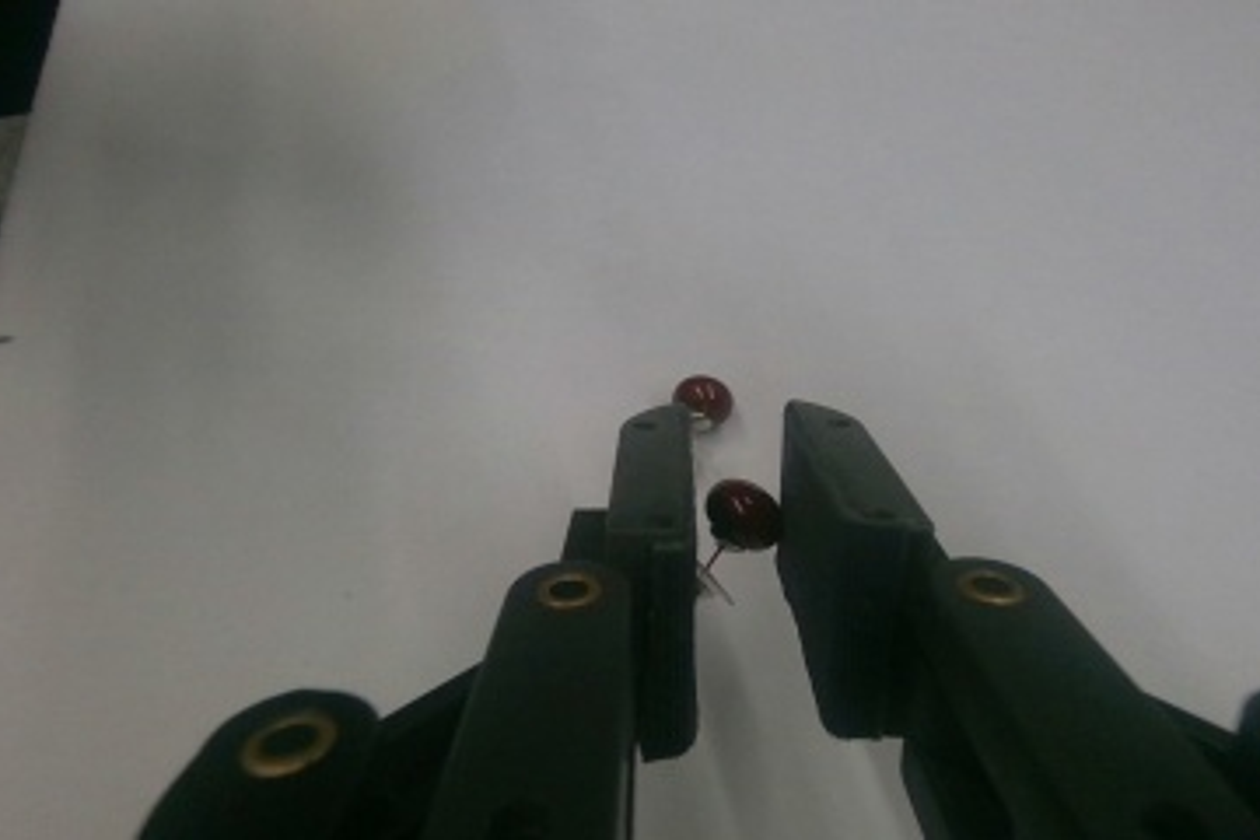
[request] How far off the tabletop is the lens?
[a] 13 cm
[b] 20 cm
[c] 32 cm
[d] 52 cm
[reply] a
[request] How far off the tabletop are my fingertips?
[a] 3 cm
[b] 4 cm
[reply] a
